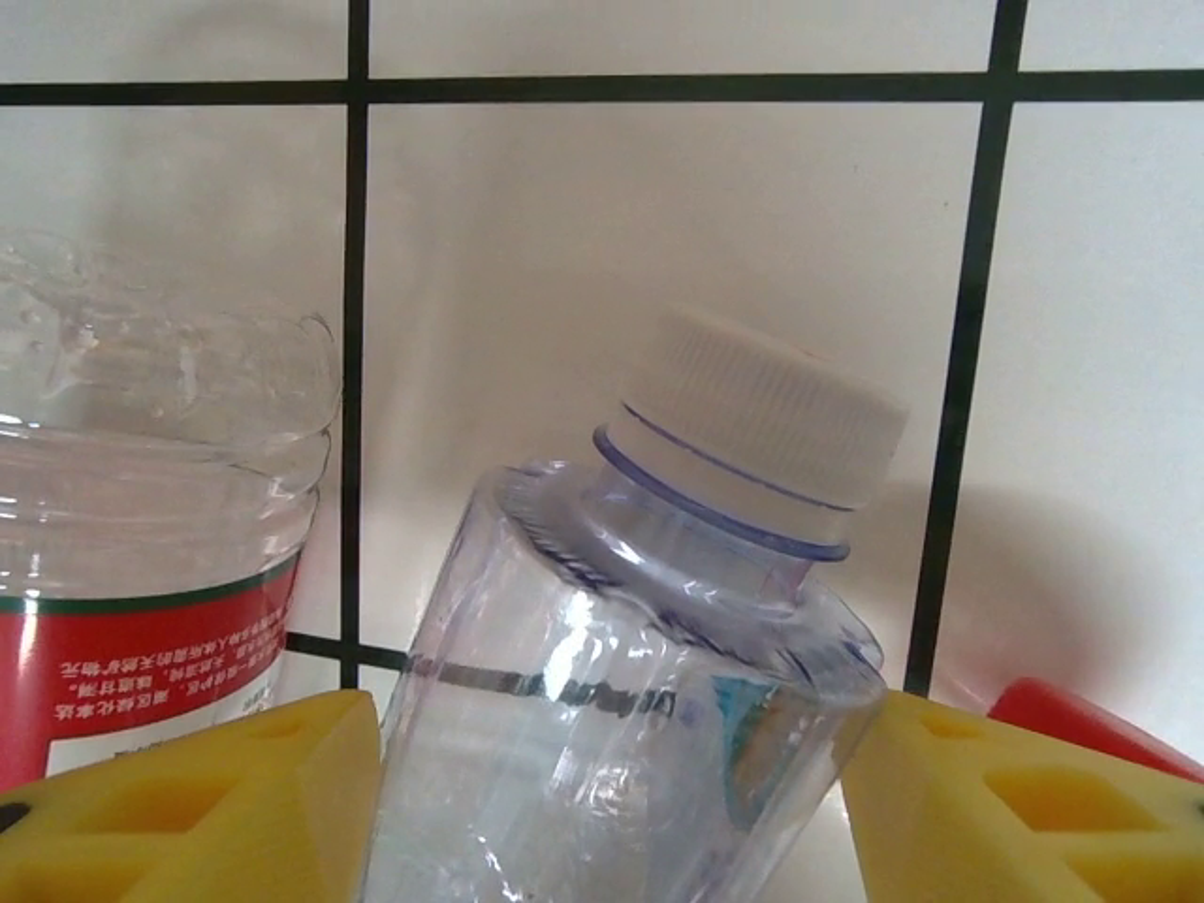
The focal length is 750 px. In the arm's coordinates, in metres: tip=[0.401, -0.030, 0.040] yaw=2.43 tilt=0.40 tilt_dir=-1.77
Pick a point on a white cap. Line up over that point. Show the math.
White cap: at (817, 441)
Going straight down, the gripper lands at: (647, 637)
Error right in the image ≈ 0.027 m
Error up in the image ≈ 0.033 m
Image right, in the arm's axes = (cos(yaw), sin(yaw)) = (cos(2.43), sin(2.43)) = (-0.757, 0.653)
Image up, in the arm's axes = (-sin(yaw), cos(yaw)) = (-0.653, -0.757)
Move = error right × image right + error up × image up = 0.027 × (-0.757, 0.653) + 0.033 × (-0.653, -0.757) = (-0.042, -0.007) m
New position = tip + move = (0.401, -0.030) + (-0.042, -0.007) = (0.359, -0.037) m
Length of the move = √((-0.042)² + (-0.007)²) = 0.043 m
Already lined up (within 0.02 m)? 0.043 ≥ 0.02, so no
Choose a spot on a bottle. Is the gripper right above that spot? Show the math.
Bottle: at (115, 593)
Going straight down, the gripper lands at: (647, 637)
Error right in the image ≈ -0.054 m
Error up in the image ≈ 0.020 m
Image right, in the arm's axes = (cos(yaw), sin(yaw)) = (cos(2.43), sin(2.43)) = (-0.757, 0.653)
Image up, in the arm's axes = (-sin(yaw), cos(yaw)) = (-0.653, -0.757)
Move = error right × image right + error up × image up = -0.054 × (-0.757, 0.653) + 0.020 × (-0.653, -0.757) = (0.028, -0.050) m
New position = tip + move = (0.401, -0.030) + (0.028, -0.050) = (0.429, -0.080) m
Length of the move = √(0.028² + (-0.050)²) = 0.057 m
Lined up (within 0.02 m)? 0.057 ≥ 0.02, so no
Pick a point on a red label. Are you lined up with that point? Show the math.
Red label: at (89, 666)
Going straight down, the gripper lands at: (647, 637)
Error right in the image ≈ -0.055 m
Error up in the image ≈ 0.012 m (measured parallel to the ground, though from here the point appears below the landing spot)
Image right, in the arm's axes = (cos(yaw), sin(yaw)) = (cos(2.43), sin(2.43)) = (-0.757, 0.653)
Image up, in the arm's axes = (-sin(yaw), cos(yaw)) = (-0.653, -0.757)
Move = error right × image right + error up × image up = -0.055 × (-0.757, 0.653) + 0.012 × (-0.653, -0.757) = (0.034, -0.045) m
New position = tip + move = (0.401, -0.030) + (0.034, -0.045) = (0.435, -0.075) m
Length of the move = √(0.034² + (-0.045)²) = 0.056 m
Lined up (within 0.02 m)? 0.056 ≥ 0.02, so no
